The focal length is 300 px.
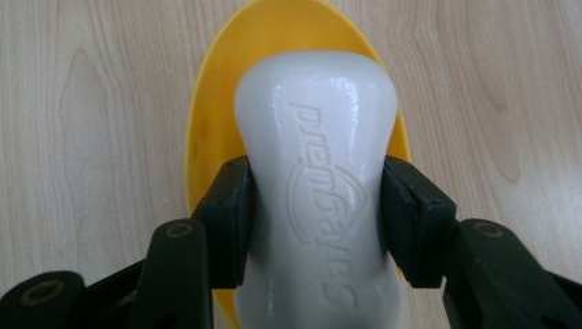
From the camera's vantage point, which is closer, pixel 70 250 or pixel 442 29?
pixel 70 250

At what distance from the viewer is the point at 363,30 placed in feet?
0.548

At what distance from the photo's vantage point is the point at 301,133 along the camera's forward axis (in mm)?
85

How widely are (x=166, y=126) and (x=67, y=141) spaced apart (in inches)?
1.90

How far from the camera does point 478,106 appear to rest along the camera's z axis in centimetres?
17.0

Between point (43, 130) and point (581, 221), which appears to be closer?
point (43, 130)

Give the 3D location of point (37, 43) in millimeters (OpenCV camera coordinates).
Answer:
(-127, -62, 150)

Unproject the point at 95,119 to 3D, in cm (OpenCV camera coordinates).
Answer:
(-9.8, -2.3, 14.9)

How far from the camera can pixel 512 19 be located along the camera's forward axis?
0.578ft

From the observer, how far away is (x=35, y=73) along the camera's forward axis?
148mm

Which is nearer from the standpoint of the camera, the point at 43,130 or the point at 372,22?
the point at 43,130

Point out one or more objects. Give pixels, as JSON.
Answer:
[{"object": "yellow oval dish", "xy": [206, 137]}]

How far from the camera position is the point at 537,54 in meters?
0.176

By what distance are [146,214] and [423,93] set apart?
0.161 meters

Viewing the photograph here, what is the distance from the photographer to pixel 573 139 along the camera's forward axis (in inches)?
6.83

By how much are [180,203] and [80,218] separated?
0.158 ft

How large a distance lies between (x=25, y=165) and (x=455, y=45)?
0.776ft

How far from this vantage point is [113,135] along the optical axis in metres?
0.149
